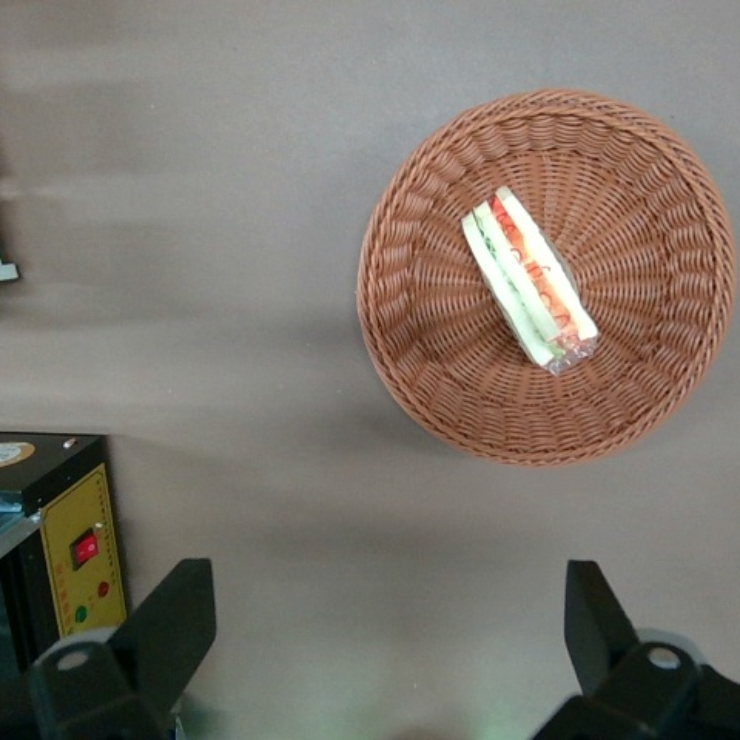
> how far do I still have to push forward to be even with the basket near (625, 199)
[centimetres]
35.0
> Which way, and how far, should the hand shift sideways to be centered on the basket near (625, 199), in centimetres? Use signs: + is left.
-16.6
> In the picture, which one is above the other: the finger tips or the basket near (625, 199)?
the basket near (625, 199)
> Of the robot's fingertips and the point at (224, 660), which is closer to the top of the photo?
the robot's fingertips
